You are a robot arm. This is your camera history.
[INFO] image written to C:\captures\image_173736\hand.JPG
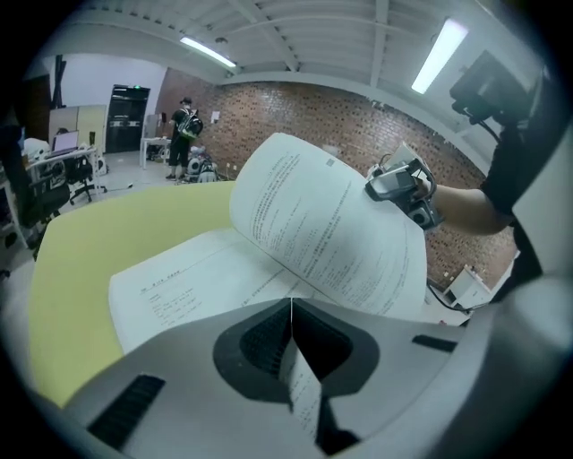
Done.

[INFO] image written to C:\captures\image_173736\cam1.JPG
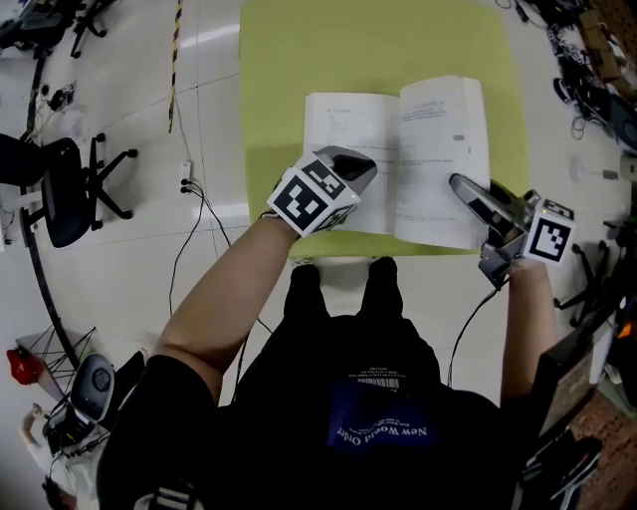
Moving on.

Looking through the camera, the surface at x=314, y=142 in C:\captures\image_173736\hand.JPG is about 2.2 m away.
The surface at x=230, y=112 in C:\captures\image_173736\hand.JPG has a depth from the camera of 2.5 m.
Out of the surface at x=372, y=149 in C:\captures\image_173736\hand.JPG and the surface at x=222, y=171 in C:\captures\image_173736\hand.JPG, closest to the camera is the surface at x=372, y=149 in C:\captures\image_173736\hand.JPG.
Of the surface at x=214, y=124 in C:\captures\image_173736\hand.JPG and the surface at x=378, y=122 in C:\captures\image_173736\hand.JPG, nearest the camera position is the surface at x=378, y=122 in C:\captures\image_173736\hand.JPG.
